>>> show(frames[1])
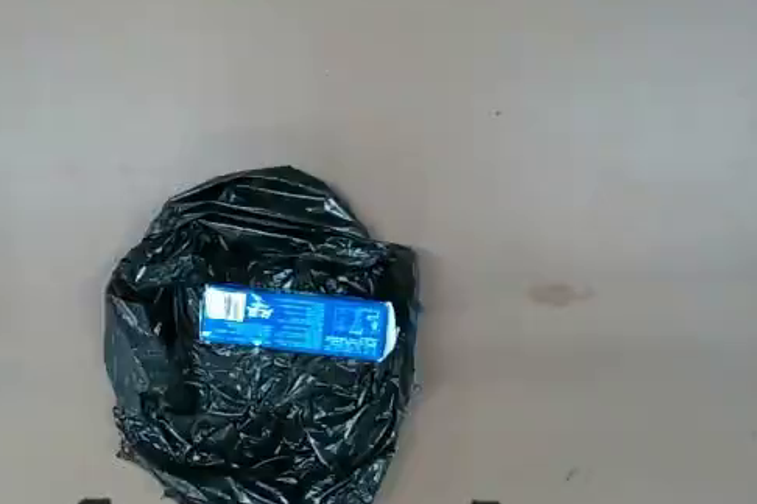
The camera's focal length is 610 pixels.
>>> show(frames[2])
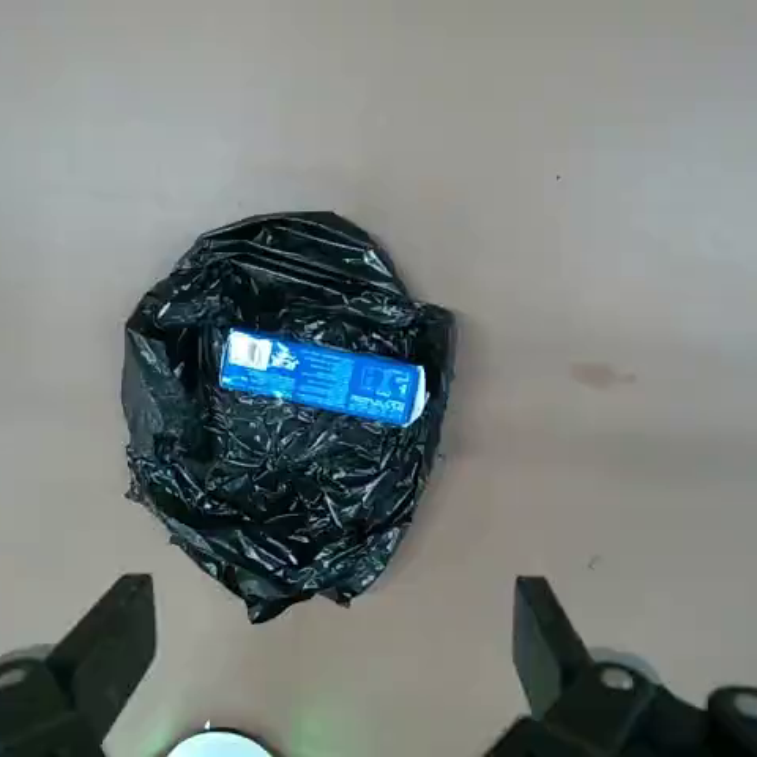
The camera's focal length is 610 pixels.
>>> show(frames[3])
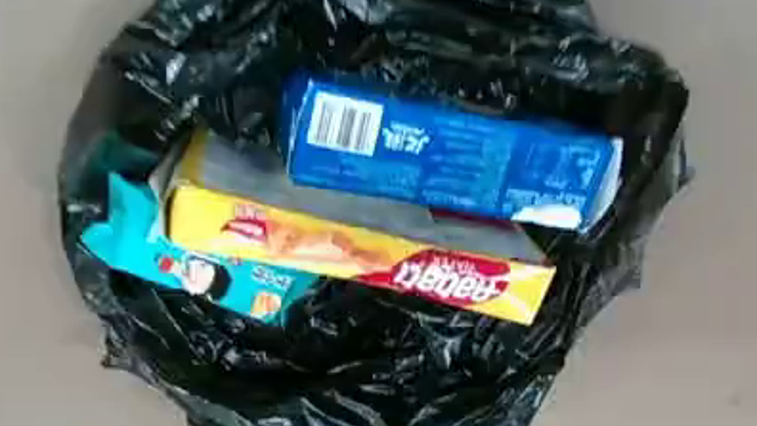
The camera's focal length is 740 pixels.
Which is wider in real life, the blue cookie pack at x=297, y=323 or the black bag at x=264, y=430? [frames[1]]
The black bag.
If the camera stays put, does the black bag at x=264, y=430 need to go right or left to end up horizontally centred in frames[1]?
Right.
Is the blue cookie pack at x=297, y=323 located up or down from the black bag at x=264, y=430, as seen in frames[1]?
Up.
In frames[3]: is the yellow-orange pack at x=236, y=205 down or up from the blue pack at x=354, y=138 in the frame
Down.
